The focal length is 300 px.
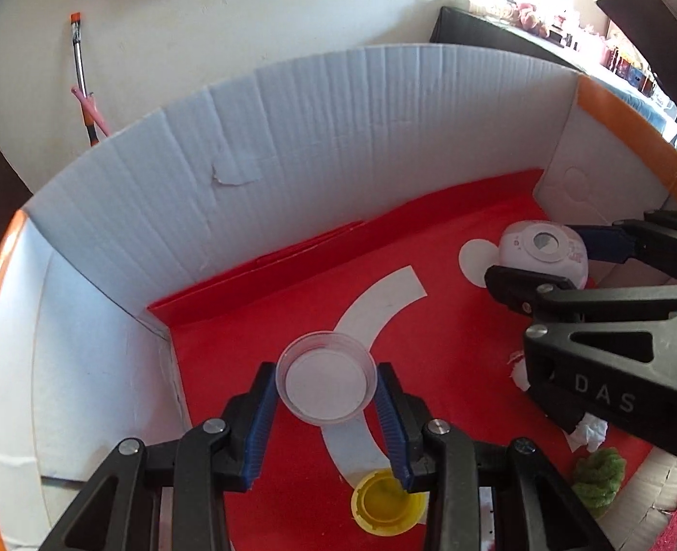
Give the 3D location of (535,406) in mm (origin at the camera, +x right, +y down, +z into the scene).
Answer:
(98, 62, 113)

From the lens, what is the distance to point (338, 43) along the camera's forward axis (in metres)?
0.814

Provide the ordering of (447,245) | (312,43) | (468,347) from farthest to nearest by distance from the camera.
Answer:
(312,43) → (447,245) → (468,347)

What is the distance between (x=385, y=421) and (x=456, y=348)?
2.31 inches

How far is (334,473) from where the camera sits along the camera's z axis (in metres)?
0.108

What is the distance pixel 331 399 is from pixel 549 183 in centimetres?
18.7

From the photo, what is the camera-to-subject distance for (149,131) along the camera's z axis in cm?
7.3

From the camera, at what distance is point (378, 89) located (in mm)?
94

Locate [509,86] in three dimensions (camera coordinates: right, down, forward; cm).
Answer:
(7.9, -8.9, 10.0)

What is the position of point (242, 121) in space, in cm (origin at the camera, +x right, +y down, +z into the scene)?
(-3.1, -5.2, 8.7)

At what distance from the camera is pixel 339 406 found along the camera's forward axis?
11.6cm

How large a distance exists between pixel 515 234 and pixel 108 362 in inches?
7.61

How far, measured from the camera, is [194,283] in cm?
13.0

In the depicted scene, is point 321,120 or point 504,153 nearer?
point 321,120

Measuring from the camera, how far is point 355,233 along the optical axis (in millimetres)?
146

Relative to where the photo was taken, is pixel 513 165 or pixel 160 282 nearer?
pixel 160 282

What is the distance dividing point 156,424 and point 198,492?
0.254 ft

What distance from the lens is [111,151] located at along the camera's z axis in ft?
0.229

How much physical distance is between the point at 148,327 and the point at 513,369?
186mm

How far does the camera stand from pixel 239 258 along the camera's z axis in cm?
13.2

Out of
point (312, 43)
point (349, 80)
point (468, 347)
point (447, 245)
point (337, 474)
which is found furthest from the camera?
point (312, 43)

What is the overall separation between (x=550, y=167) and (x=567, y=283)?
0.098 metres

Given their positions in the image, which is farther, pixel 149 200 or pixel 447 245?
pixel 447 245
